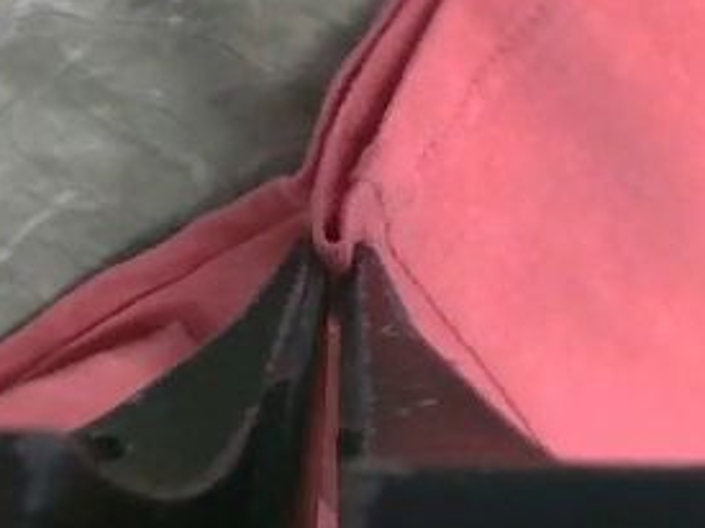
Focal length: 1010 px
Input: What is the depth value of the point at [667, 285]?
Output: 0.201 meters
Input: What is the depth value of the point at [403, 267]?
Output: 0.183 meters
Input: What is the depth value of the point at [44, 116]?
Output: 0.155 meters
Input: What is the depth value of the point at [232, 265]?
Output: 0.170 meters
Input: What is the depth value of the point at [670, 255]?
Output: 0.198 meters
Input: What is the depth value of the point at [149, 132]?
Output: 0.161 meters
